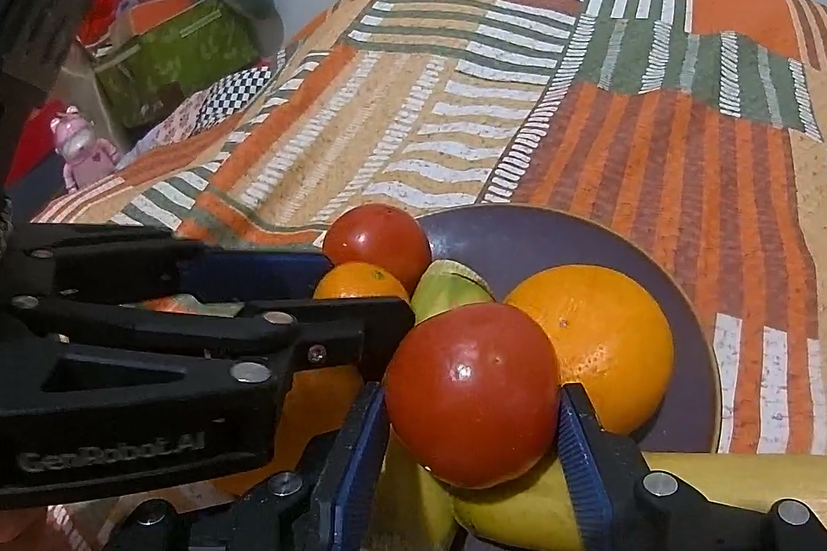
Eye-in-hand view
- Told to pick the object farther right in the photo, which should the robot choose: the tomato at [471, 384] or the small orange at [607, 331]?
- the small orange
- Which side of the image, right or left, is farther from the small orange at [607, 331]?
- left
